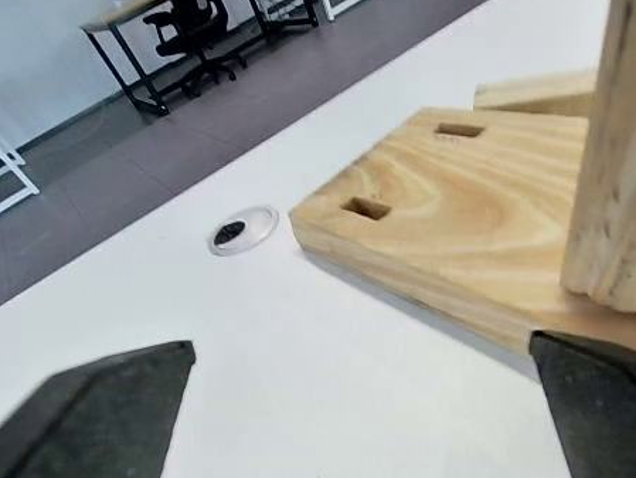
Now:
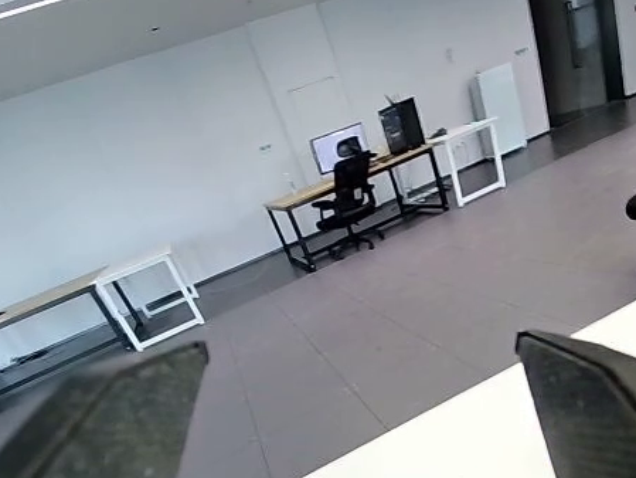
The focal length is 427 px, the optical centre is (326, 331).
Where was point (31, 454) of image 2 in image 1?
on the gripper
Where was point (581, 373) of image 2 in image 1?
on the gripper
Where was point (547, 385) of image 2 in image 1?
on the gripper
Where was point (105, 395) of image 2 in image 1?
on the gripper
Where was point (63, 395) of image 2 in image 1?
on the gripper
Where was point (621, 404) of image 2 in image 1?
on the gripper
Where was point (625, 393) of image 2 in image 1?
on the gripper
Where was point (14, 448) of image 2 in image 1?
on the gripper
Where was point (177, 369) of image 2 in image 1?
on the gripper
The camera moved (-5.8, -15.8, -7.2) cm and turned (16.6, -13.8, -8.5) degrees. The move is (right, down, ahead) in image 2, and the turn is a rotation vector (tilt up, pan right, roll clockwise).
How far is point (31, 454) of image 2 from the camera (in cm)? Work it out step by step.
Same point in image 1: it moves with the camera, so can't triangulate
Depth by eye ≈ 5.5 cm
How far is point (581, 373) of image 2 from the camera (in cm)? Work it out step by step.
Same point in image 1: it moves with the camera, so can't triangulate
Depth by eye ≈ 7.4 cm
